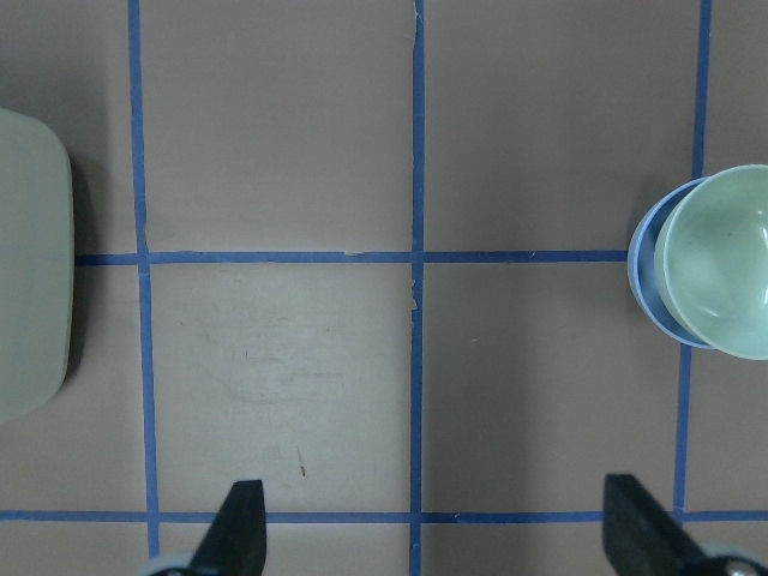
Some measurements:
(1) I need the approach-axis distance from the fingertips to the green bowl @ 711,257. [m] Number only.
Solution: 0.326
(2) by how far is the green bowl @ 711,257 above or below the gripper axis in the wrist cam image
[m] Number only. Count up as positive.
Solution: 0.049
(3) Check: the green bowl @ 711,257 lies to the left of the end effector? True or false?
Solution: false
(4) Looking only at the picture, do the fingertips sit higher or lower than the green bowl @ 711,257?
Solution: lower
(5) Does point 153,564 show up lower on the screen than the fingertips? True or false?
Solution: true
